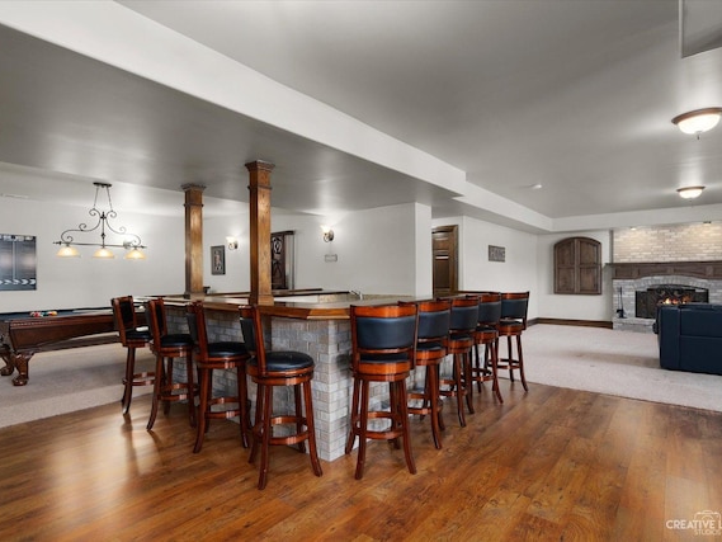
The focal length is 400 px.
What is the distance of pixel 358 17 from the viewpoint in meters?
2.19

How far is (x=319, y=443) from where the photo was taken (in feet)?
9.04

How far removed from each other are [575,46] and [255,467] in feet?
11.0

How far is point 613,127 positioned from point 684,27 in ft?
7.90

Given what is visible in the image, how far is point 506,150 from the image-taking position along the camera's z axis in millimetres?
4535

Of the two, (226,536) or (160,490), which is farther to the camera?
(160,490)

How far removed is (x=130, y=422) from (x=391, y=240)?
4241mm

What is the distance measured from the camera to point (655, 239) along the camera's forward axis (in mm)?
9092

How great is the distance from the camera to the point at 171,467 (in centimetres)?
257

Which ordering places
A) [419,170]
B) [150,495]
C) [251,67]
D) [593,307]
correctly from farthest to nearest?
1. [593,307]
2. [419,170]
3. [251,67]
4. [150,495]

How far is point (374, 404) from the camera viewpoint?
3091 mm

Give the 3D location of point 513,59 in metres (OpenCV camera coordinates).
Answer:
(1.00, -1.39, 2.63)

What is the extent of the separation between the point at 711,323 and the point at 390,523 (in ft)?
16.6

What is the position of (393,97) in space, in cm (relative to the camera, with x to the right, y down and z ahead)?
(26, -138, 318)

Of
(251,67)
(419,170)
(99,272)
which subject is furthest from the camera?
(99,272)

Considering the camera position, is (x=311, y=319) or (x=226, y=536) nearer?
(x=226, y=536)

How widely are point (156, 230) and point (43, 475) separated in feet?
22.9

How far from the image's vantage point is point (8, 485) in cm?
235

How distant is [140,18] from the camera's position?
7.07 ft

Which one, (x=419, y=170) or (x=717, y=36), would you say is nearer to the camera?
(x=717, y=36)

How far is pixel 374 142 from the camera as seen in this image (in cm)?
385

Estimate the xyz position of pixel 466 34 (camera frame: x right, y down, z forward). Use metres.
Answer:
(0.62, -1.40, 2.37)

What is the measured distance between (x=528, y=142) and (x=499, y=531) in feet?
12.2
